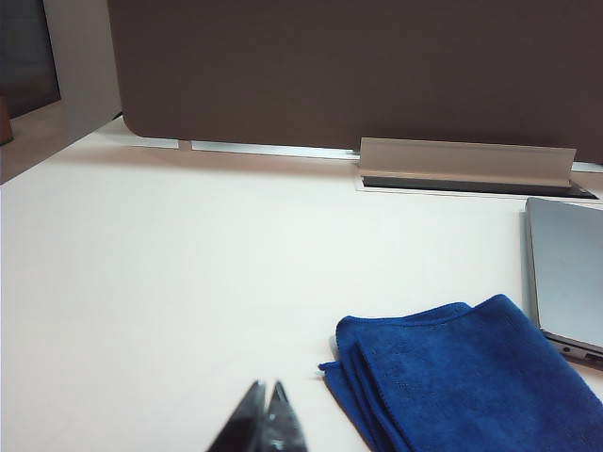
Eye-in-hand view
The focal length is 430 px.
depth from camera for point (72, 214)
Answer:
Estimated at 529 mm.
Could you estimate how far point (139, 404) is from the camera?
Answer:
Roughly 286 mm from the viewpoint.
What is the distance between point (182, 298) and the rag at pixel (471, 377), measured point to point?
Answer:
Estimated: 249 mm.
